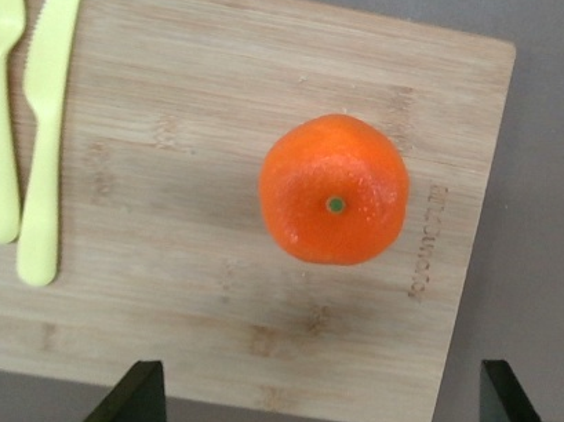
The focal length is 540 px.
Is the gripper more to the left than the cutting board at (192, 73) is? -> Nope
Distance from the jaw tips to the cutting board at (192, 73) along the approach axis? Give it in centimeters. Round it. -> Around 13 cm
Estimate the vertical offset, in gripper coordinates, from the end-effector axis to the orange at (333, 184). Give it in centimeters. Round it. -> 5 cm up
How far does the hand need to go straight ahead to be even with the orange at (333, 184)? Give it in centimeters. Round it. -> Around 8 cm
